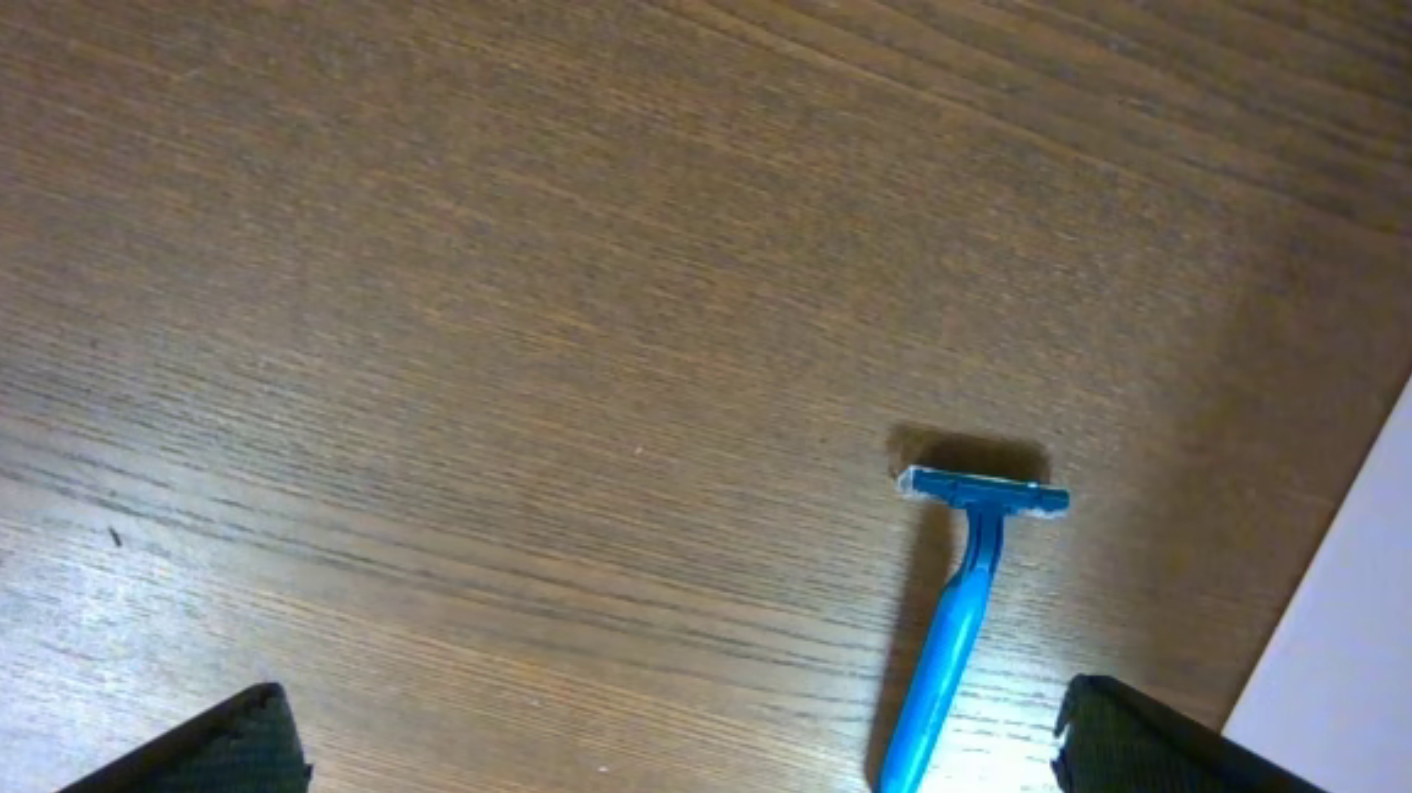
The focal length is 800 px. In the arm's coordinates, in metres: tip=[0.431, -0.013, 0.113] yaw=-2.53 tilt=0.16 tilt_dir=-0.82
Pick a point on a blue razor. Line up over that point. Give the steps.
Blue razor: pixel (960, 622)
Spot straight below the gripper: (697, 434)
Error right in the picture: about 0.071 m
Error up in the picture: about -0.047 m
Picture right, in the arm's axes = (cos(yaw), sin(yaw)) = (cos(-2.53), sin(-2.53)) = (-0.819, -0.574)
Picture up, in the arm's axes = (-sin(yaw), cos(yaw)) = (0.574, -0.819)
Move = error right * picture right + error up * picture up = 0.071 * (-0.819, -0.574) + (-0.047) * (0.574, -0.819) = (-0.085, -0.002) m
Target = tip + move = (0.431, -0.013) + (-0.085, -0.002) = (0.346, -0.015) m
Distance to move = sqrt((-0.085)^2 + (-0.002)^2) = 0.085 m
Already lined up (within 0.02 m)? 0.085 >= 0.02, so no
